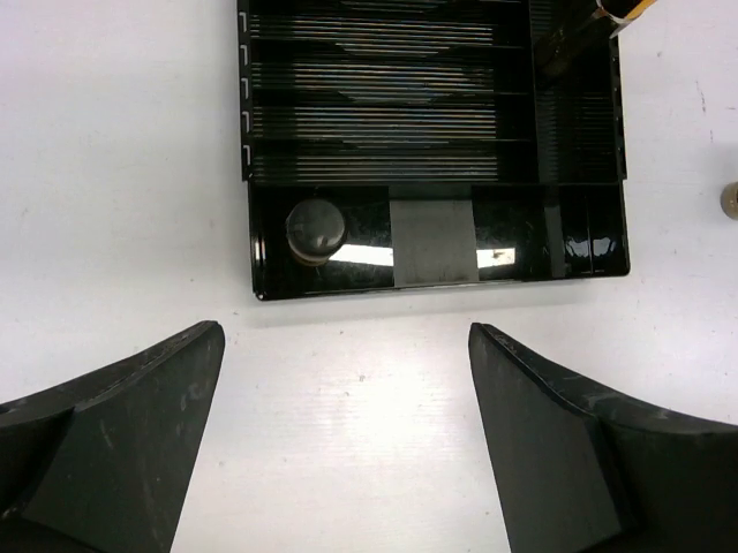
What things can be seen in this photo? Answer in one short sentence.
A black plastic organizer with a round dark object in it, part of an object with an orange end, a small brownish round object, a white surface and two dark gripper fingers.
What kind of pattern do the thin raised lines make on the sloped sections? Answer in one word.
Stripes
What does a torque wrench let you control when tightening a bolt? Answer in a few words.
How tightly it is turned
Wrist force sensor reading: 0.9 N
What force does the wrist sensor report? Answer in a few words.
0.9 N
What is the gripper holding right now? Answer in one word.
Nothing
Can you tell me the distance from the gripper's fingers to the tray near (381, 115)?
30.5 centimeters
